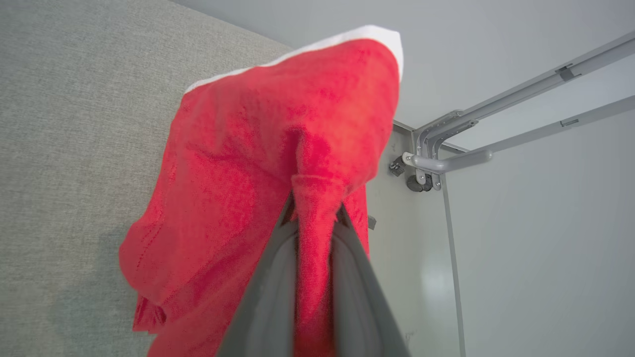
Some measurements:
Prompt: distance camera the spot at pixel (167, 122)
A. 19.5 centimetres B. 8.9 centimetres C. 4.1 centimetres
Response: A

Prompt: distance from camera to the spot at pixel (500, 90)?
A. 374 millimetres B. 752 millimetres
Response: B

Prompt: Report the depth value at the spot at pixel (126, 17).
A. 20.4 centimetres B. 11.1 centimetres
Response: A

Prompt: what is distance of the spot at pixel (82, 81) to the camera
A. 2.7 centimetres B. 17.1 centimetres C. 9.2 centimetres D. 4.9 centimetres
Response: B

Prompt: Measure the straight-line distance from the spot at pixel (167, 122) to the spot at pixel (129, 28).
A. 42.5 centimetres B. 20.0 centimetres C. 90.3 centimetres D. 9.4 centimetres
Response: D

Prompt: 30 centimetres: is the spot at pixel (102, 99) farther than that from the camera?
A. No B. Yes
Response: A

